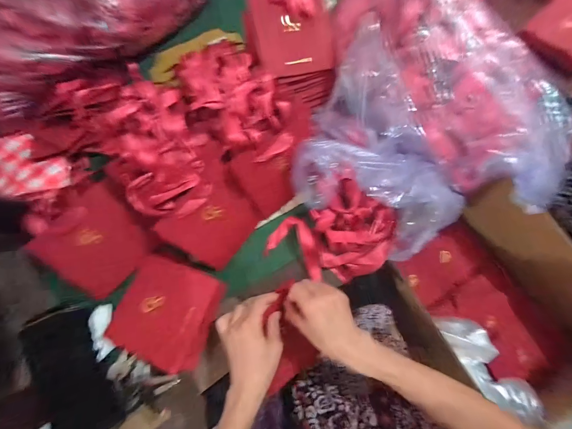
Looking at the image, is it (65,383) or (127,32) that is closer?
(127,32)

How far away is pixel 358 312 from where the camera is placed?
1.615ft

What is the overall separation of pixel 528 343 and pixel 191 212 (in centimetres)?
87.9

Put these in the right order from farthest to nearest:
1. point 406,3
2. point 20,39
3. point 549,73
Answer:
point 549,73, point 20,39, point 406,3

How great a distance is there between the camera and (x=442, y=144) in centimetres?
37.7

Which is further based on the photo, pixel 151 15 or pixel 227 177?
pixel 151 15

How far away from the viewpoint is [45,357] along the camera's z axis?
29.08 inches

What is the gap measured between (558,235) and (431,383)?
518 mm

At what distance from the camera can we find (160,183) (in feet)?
1.162

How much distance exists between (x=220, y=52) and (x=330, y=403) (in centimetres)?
61.1

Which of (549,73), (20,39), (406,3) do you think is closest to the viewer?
(406,3)

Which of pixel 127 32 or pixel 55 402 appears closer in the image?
pixel 127 32

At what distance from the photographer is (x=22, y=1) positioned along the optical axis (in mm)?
393

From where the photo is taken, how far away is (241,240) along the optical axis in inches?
17.82

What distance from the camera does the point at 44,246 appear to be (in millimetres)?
379

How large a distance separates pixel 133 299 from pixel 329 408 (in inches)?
14.05

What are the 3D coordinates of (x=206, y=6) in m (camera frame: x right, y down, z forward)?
(-0.176, -0.463, 0.558)

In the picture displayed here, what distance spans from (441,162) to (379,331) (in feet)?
1.077

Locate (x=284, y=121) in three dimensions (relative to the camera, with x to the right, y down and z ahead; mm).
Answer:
(-2, -140, 377)

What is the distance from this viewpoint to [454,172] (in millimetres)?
384

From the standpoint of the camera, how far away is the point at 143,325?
397 millimetres

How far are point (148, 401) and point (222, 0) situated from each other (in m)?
0.800

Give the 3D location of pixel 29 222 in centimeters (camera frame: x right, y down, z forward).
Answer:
(-38.7, 1.3, 37.8)
